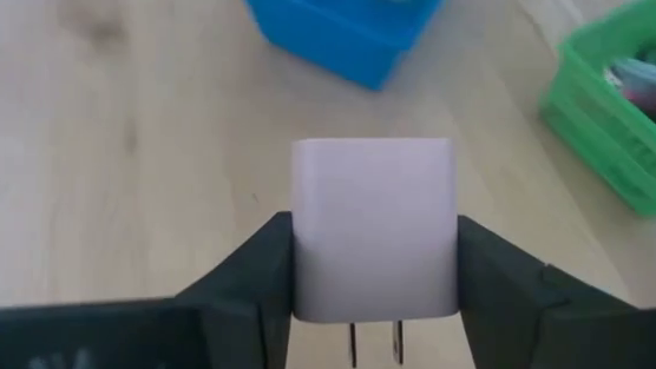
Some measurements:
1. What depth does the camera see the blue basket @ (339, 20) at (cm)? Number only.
19.5
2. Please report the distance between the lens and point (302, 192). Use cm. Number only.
9.3
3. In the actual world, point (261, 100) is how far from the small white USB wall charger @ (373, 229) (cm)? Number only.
17.0
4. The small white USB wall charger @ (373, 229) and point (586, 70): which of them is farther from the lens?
point (586, 70)
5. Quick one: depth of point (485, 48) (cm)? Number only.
26.4
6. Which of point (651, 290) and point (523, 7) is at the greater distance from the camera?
point (523, 7)
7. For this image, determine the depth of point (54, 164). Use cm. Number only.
21.9
